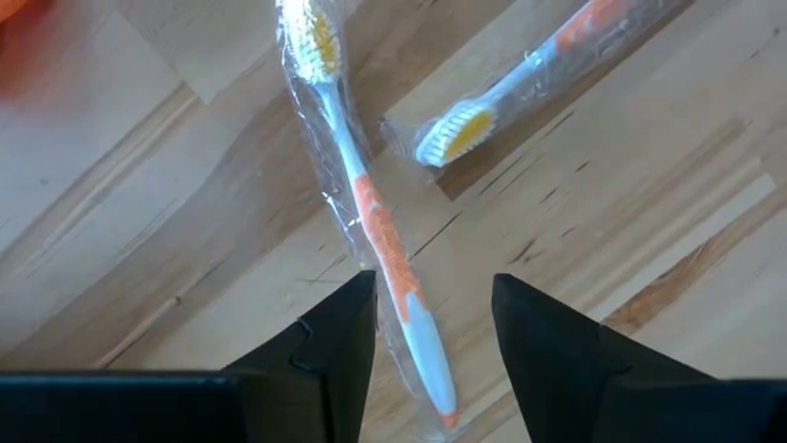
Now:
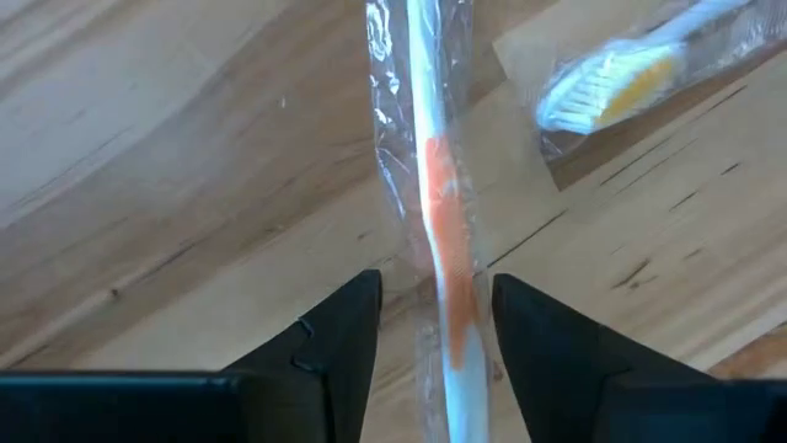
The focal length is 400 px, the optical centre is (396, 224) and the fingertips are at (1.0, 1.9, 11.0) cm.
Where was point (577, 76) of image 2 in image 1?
[434, 131]
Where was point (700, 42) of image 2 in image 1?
[505, 101]
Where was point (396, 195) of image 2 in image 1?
[339, 217]
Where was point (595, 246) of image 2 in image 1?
[487, 234]
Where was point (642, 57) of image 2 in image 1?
[472, 114]
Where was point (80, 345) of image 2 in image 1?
[163, 332]
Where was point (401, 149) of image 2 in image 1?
[335, 190]
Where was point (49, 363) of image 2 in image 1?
[147, 345]
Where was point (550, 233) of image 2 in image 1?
[452, 229]
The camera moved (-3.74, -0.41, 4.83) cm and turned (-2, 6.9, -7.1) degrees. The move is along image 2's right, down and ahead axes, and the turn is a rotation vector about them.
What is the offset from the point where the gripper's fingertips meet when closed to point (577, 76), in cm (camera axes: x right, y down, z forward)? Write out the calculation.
Same point in image 1: (434, 131)
Lens distortion: small
Corrected for the turn = (434, 131) rotated by (2, -6.9, 7.1) degrees = (398, 119)
Disparity in x = 398 - 577 = -179 px
Pixels from centre = 398 - 396 = 2 px
Depth = (focal length * move right - pixels from centre * move ahead) / disparity = (400 * (-3.74) - 2 * 4.83) / (-179) = (-1496 - 9.66) / (-179) = -1505.66 / (-179) = 8.4 cm
Right of the camera = (x - centre x) * depth / focal length = (577 - 396) * 8.4 / 400 = 3.8 cm
Down from the camera = (y - centre y) * depth / focal length = (76 - 224) * 8.4 / 400 = -3.1 cm
Offset = (right, down, depth) - fingertips = (3.8, -3.1, 8.4) - (1.0, 1.9, 11.0) = (2.8, -5.0, -2.6) cm
Between the fingers? no
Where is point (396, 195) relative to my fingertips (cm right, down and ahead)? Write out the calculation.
Same point in image 1: (339, 217)
Lens distortion: small
Corrected for the turn = (339, 217) rotated by (2, -6.9, 7.1) degrees = (291, 192)
Disparity in x = 291 - 396 = -105 px
Pixels from centre = 291 - 396 = -105 px
Depth = (focal length * move right - pixels from centre * move ahead) / disparity = (400 * (-3.74) - (-105) * 4.83) / (-105) = (-1496 - (-507.15)) / (-105) = -988.85 / (-105) = 9.4 cm
Right of the camera = (x - centre x) * depth / focal length = (396 - 396) * 9.4 / 400 = 0.0 cm
Down from the camera = (y - centre y) * depth / focal length = (195 - 224) * 9.4 / 400 = -0.7 cm
Offset = (right, down, depth) - fingertips = (0.0, -0.7, 9.4) - (1.0, 1.9, 11.0) = (-1.0, -2.6, -1.6) cm
Between the fingers? no
